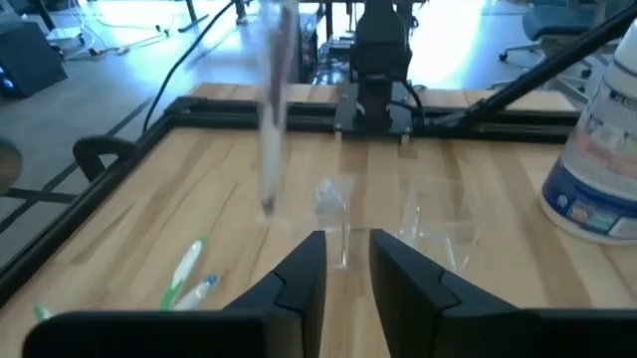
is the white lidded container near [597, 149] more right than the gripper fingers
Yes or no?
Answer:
Yes
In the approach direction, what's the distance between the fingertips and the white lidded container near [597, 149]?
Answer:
Around 7.9 inches forward.
